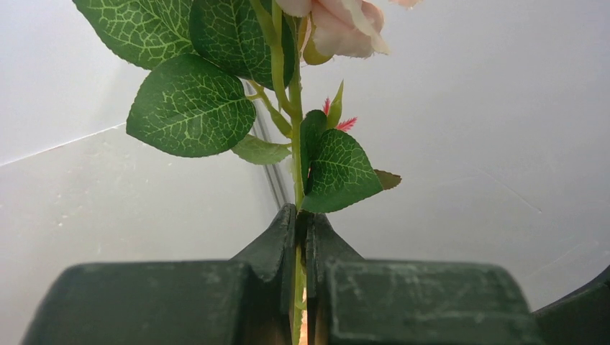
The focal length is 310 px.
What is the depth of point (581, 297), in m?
0.226
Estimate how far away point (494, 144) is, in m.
0.468
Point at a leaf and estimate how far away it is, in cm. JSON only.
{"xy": [191, 113], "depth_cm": 9.1}
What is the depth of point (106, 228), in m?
0.585
